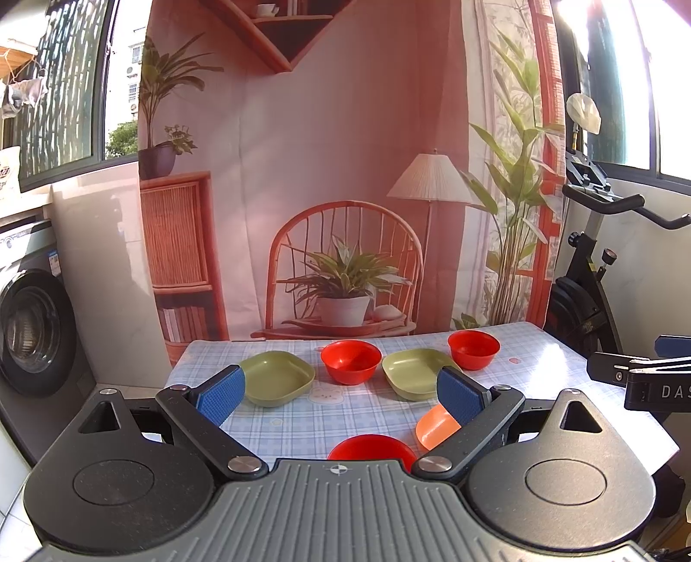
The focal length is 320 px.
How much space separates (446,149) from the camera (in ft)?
2.493

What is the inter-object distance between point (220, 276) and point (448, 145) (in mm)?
696

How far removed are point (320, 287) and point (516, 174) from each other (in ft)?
2.191

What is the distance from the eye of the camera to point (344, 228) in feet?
2.653

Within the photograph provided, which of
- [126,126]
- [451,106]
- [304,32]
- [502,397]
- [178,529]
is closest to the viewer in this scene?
[178,529]

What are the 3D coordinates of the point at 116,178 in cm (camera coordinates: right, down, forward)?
(-88.6, -45.1, 100.8)

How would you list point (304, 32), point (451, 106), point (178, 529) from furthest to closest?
1. point (451, 106)
2. point (304, 32)
3. point (178, 529)

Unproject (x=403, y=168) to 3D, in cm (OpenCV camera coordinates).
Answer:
(16.2, -31.3, 76.8)

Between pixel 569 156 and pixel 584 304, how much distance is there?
0.530 metres

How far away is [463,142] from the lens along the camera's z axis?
2.482 ft

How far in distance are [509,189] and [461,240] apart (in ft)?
0.732

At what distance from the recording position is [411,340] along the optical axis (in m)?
0.786

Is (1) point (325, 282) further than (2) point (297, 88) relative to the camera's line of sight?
Yes

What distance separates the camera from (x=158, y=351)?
1.277 m

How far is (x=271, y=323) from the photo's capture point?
885 mm

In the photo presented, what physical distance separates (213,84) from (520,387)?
988mm

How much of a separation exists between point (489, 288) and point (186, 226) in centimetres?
89.1

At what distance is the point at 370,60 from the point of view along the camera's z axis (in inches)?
25.80

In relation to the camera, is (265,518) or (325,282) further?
(325,282)

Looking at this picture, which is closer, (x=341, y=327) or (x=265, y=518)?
(x=265, y=518)

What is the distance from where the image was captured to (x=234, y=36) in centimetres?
59.3

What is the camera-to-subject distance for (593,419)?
0.064m

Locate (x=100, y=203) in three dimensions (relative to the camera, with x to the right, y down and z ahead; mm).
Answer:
(-980, -362, 1028)
